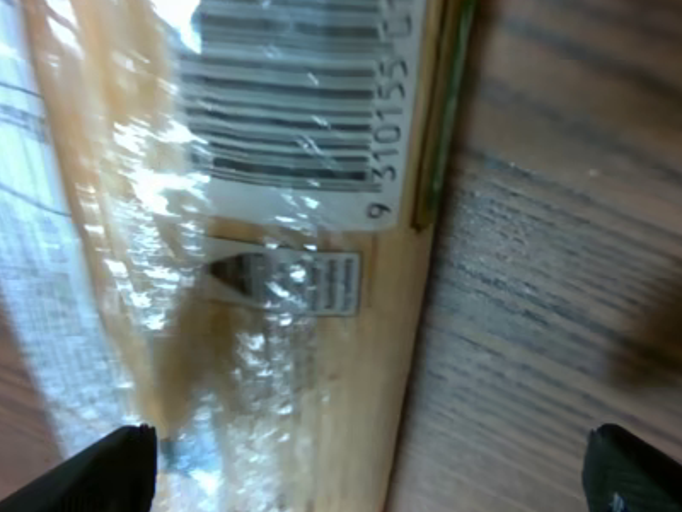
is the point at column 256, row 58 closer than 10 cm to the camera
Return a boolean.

true

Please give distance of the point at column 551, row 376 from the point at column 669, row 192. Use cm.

4.3

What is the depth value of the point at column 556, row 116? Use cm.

7.8

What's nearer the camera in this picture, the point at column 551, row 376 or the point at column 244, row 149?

point at column 244, row 149

